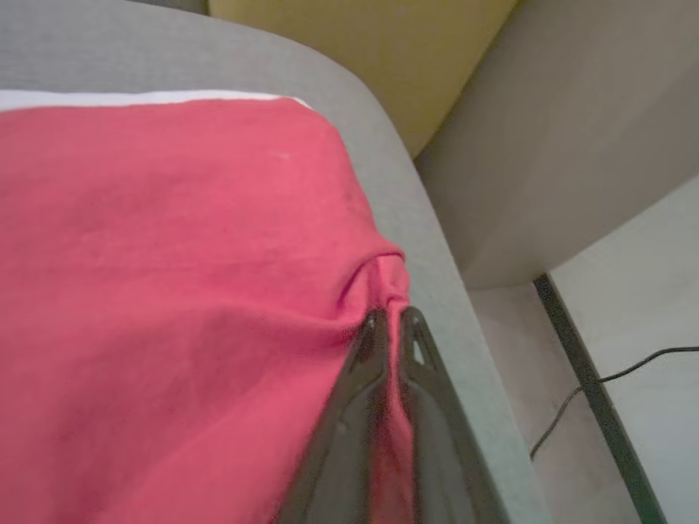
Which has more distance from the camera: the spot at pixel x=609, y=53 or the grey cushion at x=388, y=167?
the spot at pixel x=609, y=53
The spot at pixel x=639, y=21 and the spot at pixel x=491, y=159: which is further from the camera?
the spot at pixel x=491, y=159
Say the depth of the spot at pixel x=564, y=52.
14.7 inches
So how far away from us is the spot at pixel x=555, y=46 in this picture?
15.1 inches
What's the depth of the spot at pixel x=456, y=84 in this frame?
17.6 inches
